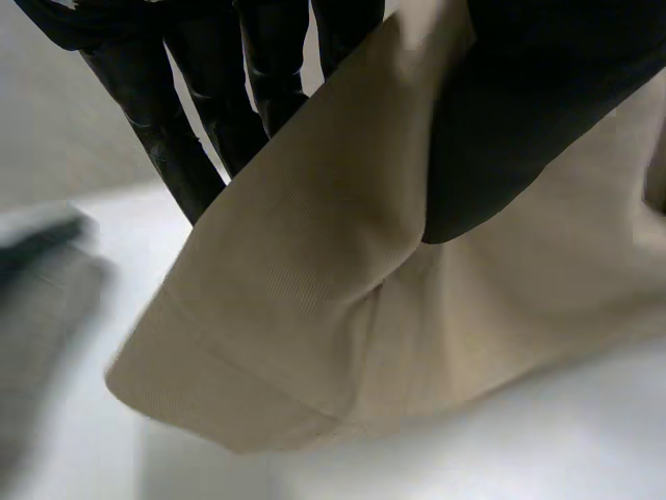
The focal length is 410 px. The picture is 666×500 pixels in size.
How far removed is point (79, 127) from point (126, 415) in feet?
1.627

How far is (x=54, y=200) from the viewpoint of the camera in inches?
23.27

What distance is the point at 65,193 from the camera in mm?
593

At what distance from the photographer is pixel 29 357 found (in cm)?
23.8

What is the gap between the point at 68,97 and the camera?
54.6 cm

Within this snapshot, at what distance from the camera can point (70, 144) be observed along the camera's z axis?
0.571m

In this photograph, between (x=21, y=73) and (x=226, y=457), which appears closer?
(x=226, y=457)

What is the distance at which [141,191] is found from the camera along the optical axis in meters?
0.587

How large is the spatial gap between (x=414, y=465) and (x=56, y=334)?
0.233 m

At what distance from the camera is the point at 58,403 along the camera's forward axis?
0.235m

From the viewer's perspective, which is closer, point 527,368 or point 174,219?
point 527,368

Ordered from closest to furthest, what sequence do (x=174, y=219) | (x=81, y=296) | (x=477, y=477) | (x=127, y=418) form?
(x=477, y=477) → (x=127, y=418) → (x=81, y=296) → (x=174, y=219)

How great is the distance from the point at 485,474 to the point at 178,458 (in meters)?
0.144

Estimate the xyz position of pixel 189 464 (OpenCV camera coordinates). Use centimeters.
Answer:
(-6.9, 10.1, 19.5)

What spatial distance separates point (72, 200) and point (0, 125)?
0.123 m

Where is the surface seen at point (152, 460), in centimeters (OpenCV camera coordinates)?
(-8.9, 10.2, 19.8)

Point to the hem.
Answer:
(230, 386)

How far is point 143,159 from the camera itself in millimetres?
614
